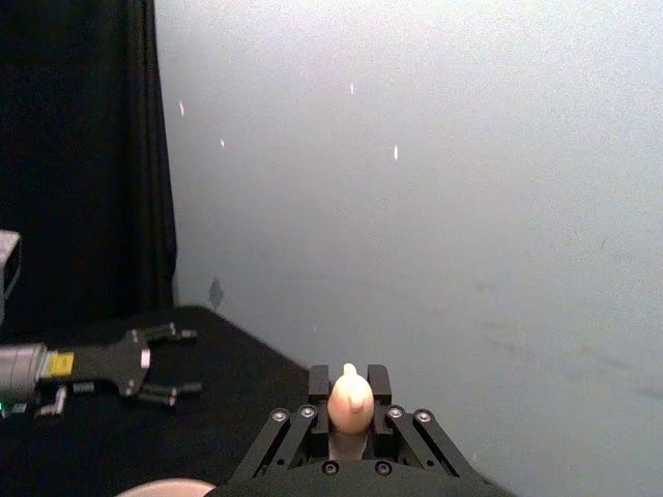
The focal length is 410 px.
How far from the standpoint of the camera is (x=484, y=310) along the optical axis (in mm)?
445

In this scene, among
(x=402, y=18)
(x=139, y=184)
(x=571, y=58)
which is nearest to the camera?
(x=571, y=58)

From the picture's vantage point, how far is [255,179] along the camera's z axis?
737 millimetres

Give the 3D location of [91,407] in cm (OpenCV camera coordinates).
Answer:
(-33.1, 22.2, 56.3)

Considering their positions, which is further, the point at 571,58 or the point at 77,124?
the point at 77,124

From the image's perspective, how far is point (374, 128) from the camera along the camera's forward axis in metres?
0.522

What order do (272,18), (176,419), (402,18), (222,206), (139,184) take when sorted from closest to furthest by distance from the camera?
(402,18) < (176,419) < (272,18) < (222,206) < (139,184)

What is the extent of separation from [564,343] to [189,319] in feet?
2.371

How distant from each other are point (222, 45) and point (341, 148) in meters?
0.373

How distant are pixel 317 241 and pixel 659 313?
423mm

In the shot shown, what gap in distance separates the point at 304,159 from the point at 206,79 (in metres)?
0.343

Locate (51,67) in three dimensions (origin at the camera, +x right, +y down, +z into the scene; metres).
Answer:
(-0.576, -0.376, 0.838)

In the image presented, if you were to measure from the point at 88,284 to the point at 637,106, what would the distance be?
104.5 centimetres

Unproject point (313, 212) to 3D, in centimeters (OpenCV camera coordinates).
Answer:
(-2.4, -5.6, 63.1)

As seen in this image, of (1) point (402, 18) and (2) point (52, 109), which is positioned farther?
(2) point (52, 109)

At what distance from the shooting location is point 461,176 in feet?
1.451

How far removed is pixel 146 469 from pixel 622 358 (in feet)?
1.633

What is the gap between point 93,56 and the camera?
2.906 ft

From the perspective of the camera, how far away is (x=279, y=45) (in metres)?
0.637

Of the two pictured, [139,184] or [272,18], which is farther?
[139,184]

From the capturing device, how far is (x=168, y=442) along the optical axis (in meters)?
0.500

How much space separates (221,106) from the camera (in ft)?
2.592

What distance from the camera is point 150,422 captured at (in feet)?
1.754
